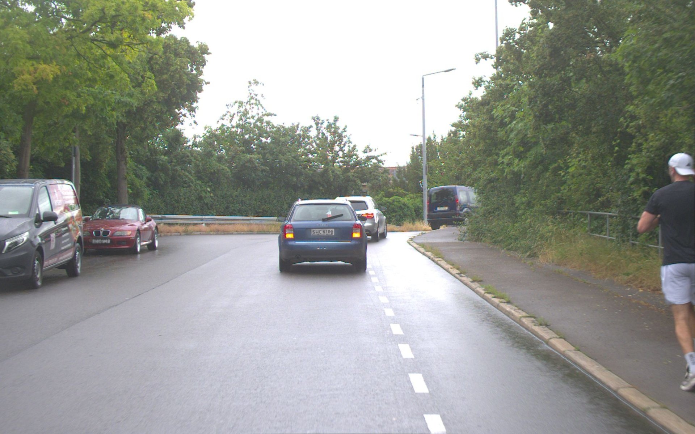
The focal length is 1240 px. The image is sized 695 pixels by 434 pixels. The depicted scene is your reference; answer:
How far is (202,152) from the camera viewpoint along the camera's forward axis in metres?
54.9

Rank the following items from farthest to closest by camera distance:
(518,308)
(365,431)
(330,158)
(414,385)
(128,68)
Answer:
1. (330,158)
2. (128,68)
3. (518,308)
4. (414,385)
5. (365,431)

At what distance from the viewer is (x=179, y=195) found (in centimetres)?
5374

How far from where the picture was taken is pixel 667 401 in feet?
30.7

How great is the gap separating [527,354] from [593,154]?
1487 centimetres

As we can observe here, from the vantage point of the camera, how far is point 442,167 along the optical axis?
7421 centimetres

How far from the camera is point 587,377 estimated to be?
10918 mm

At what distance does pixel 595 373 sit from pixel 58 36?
21.8 m

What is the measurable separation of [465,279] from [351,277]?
7.03ft

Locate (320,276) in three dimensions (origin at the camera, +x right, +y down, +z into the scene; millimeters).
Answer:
(-463, 1199, 23571)

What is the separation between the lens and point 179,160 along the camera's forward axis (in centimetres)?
5417

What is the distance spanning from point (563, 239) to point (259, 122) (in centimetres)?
3607

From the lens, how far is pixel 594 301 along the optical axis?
1681 centimetres

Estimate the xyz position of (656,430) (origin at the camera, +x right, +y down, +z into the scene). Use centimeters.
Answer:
(216, 151, 862)

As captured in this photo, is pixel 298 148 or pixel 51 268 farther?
pixel 298 148

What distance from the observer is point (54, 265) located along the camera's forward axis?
21.5 m

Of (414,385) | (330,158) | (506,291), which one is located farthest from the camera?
(330,158)

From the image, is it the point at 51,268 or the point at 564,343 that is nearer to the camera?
the point at 564,343

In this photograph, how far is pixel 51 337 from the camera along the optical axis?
13.4m

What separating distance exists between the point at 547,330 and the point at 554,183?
1407 cm

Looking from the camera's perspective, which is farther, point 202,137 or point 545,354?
point 202,137

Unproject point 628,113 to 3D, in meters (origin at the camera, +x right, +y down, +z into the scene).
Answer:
(4.80, -1.67, 21.03)

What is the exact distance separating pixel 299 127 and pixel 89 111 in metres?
28.7
